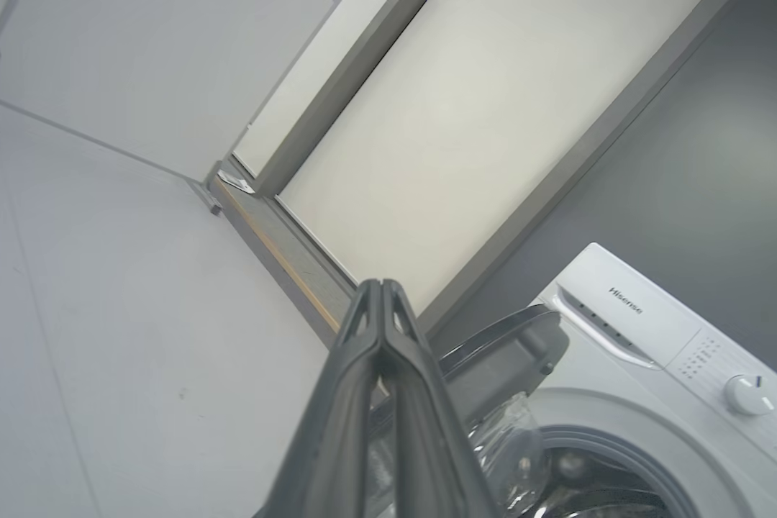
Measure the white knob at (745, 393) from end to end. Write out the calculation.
Actual size ≈ 6.0 cm
Opposite edges: (738, 375), (755, 416)
Size in the image = sqrt((755 - 738)^2 + (416 - 375)^2) = 44 px
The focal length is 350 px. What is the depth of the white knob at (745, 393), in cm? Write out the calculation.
Depth = focal length * actual size / size in the image = 350 * 6.0 / 44 = 47.7 cm
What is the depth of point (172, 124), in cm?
166.9
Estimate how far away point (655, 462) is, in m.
0.506
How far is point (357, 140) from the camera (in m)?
1.970
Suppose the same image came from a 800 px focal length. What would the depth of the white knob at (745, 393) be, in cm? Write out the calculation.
Depth = focal length * actual size / size in the image = 800 * 6.0 / 44 = 109.1 cm
